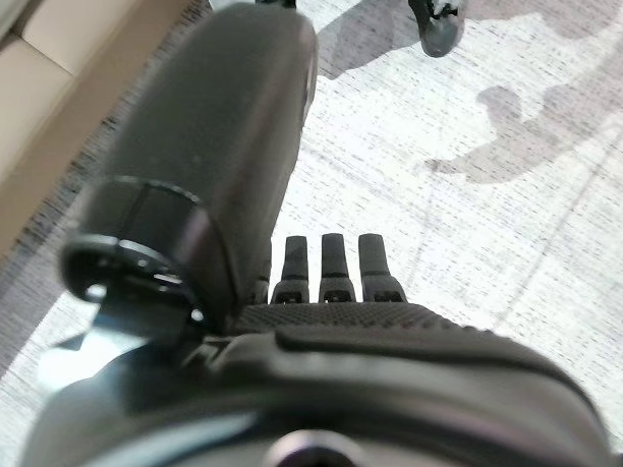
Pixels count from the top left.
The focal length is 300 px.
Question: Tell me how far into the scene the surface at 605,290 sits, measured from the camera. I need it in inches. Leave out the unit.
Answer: 27

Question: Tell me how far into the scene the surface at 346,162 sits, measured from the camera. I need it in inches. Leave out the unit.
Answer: 24

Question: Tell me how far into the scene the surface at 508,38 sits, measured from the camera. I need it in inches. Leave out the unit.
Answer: 25

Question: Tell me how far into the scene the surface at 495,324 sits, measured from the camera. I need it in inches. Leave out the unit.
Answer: 26

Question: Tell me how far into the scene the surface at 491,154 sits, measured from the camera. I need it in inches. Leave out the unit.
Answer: 25

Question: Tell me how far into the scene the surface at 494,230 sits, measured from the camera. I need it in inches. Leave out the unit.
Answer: 25

